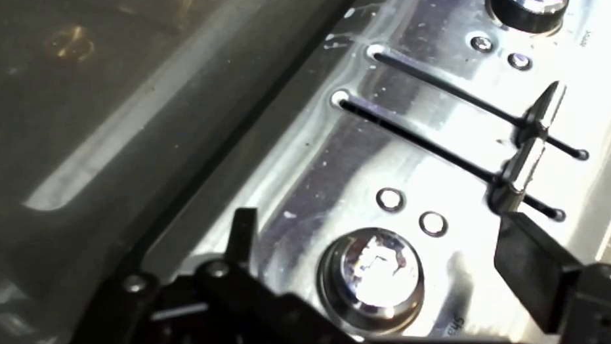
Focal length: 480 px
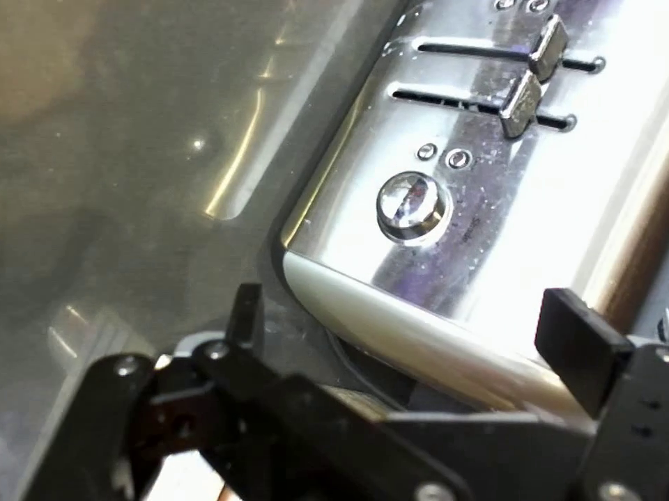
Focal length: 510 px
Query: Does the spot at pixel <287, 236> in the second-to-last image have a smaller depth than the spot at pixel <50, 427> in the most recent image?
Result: Yes
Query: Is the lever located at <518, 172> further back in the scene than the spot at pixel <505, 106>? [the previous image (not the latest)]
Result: No
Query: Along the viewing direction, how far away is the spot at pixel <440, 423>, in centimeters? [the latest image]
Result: 9.6
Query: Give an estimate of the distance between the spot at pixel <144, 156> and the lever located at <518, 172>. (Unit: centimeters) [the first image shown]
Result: 15.0
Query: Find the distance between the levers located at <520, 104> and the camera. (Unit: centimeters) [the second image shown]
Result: 26.0
